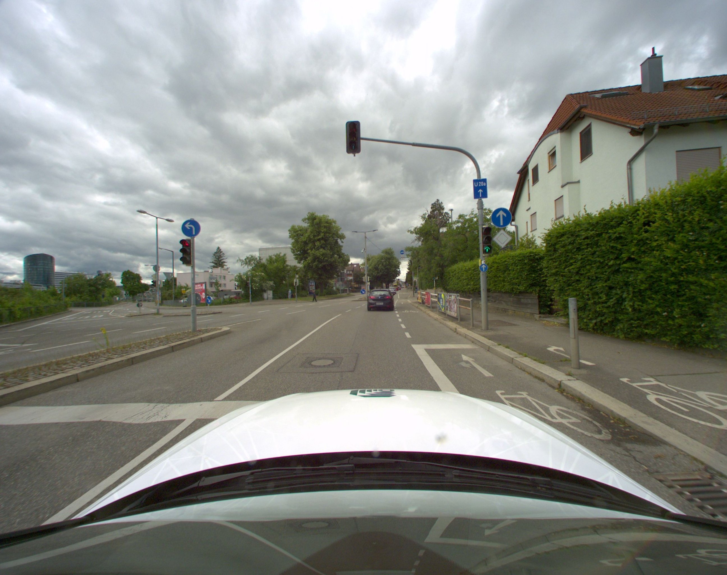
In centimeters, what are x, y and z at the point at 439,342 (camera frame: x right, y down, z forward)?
(195, 153, 748)

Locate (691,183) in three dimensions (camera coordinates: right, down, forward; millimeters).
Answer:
(5354, -1668, 4513)

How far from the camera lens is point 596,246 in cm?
641

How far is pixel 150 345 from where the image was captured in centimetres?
689

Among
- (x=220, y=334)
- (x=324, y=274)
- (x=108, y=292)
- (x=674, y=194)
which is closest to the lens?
(x=674, y=194)

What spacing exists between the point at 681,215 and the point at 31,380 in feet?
36.3

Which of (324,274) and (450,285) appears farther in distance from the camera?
(324,274)

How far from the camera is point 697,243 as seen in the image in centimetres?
446

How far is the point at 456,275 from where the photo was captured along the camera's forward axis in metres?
18.6

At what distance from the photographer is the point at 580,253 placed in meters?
6.85

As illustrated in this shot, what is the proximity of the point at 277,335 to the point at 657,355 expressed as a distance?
30.5ft

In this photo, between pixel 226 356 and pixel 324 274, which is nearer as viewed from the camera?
pixel 226 356

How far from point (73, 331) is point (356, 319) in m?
13.9

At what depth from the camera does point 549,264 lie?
8.08 meters

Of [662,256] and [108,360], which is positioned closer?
[662,256]

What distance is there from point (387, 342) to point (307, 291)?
5438 cm

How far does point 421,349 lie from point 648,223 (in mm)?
5148

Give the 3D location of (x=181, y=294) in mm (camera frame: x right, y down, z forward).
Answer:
(-29454, 1306, 42925)

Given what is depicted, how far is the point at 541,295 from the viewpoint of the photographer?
9993 millimetres

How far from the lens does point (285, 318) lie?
1418cm

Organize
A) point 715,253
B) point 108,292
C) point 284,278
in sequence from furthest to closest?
point 108,292
point 284,278
point 715,253

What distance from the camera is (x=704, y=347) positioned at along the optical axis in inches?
190

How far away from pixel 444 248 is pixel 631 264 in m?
17.4
